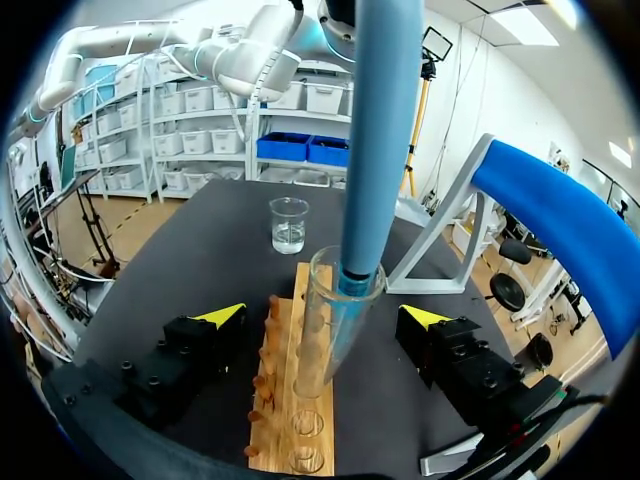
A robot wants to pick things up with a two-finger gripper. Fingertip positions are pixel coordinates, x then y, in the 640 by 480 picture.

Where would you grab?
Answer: [[263, 220], [313, 222]]

